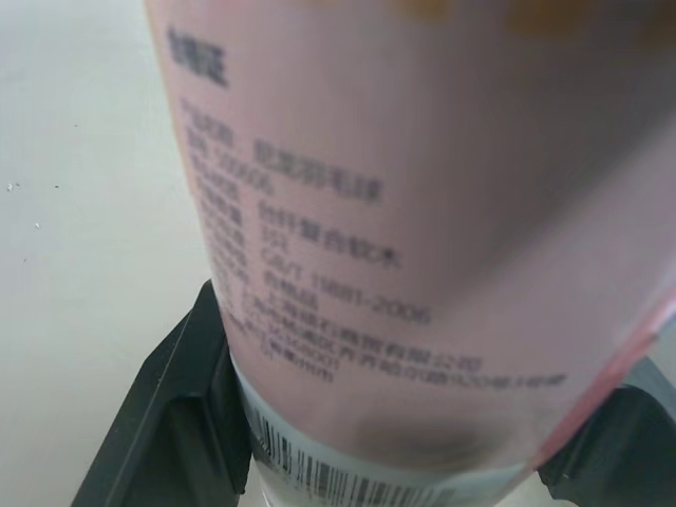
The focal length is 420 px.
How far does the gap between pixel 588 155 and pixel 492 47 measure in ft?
0.05

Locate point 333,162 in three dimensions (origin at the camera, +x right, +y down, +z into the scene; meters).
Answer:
(-0.001, -0.009, 0.042)

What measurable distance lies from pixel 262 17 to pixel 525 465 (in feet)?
0.22

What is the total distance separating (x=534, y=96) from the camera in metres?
0.04

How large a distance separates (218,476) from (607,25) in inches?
2.86

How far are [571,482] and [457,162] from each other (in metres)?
0.06

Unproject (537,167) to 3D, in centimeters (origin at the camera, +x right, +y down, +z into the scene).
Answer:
(1.9, -0.8, 4.0)

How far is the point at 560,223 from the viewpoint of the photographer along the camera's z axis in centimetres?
4.3

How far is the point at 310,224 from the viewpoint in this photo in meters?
0.05

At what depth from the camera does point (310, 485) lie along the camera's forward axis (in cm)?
6.2

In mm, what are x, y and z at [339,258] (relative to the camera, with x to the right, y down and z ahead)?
(0, 1, 48)

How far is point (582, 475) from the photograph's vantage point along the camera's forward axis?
0.213 feet

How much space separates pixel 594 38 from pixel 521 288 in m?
0.03

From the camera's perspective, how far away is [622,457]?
6.0 centimetres

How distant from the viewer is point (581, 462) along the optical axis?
64mm

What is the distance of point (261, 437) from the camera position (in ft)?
0.21

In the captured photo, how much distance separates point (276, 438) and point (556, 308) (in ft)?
0.14

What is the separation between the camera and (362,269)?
4.8cm
